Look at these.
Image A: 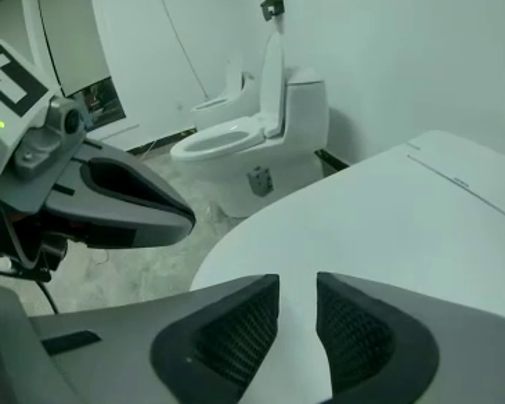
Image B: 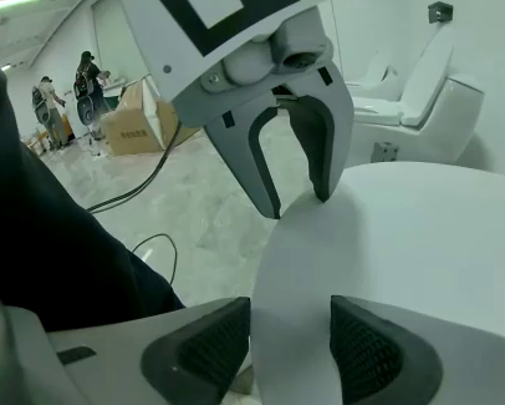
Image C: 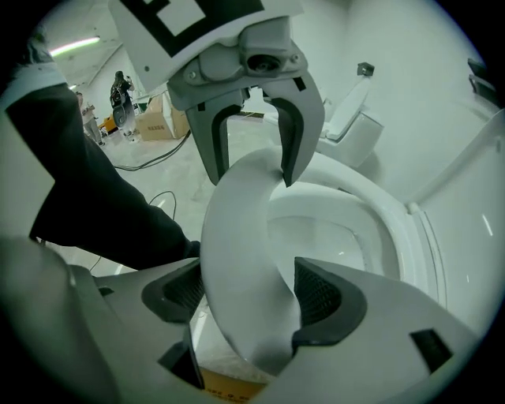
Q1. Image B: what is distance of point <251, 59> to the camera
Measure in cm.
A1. 8.7 cm

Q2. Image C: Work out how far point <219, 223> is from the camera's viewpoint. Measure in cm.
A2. 9.3 cm

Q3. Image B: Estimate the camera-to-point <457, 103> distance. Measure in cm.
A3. 35.5 cm

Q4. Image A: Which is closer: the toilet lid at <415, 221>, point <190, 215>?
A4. Point <190, 215>

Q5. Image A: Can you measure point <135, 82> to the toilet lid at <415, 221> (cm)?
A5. 255.8 cm

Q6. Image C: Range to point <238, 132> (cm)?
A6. 141.7 cm

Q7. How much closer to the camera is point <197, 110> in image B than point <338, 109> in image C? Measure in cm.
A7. 51.0 cm

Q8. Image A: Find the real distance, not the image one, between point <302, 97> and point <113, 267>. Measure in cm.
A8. 118.8 cm

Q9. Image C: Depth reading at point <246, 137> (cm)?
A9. 132.7 cm

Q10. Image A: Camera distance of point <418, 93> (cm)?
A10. 47.4 cm

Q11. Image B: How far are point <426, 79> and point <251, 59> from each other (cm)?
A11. 83.4 cm

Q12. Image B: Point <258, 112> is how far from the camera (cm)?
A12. 11.4 cm

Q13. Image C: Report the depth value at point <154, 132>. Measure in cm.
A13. 121.0 cm

